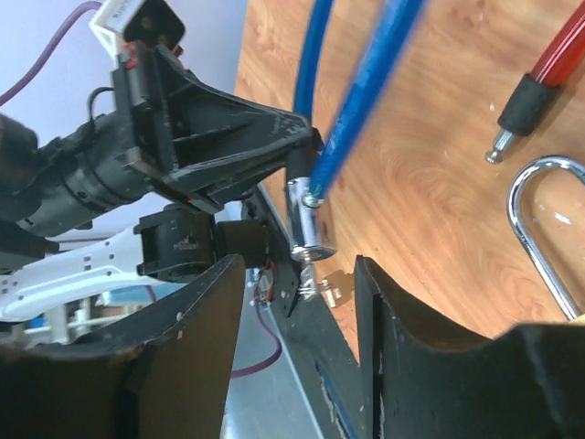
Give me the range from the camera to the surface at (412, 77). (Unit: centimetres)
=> 26
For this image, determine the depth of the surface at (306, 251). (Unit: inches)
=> 8
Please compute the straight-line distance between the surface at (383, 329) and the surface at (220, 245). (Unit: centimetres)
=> 39
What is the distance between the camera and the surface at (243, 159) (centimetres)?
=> 22
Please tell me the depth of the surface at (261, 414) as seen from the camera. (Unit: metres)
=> 0.58
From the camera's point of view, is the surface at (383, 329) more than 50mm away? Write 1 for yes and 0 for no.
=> 1
